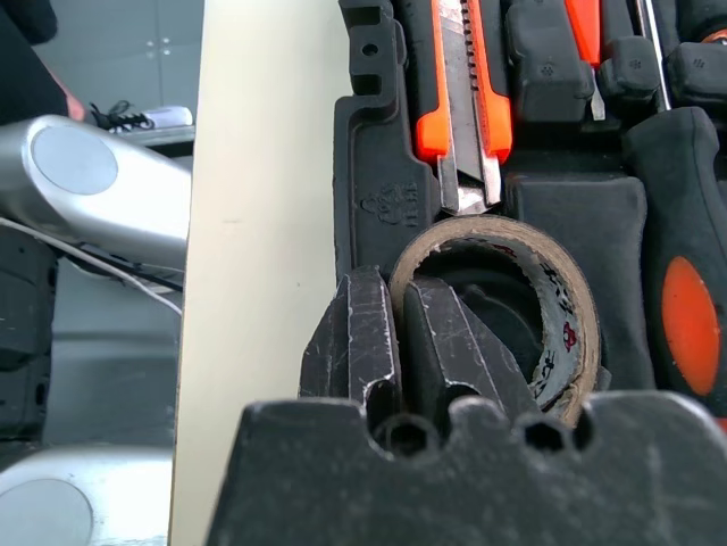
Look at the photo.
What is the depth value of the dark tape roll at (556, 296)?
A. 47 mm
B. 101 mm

B

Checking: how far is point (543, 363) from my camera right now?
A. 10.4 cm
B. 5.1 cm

A

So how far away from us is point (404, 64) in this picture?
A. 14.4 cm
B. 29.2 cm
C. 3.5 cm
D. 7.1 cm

A

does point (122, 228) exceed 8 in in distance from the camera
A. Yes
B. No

A

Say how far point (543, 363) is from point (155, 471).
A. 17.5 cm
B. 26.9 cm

B

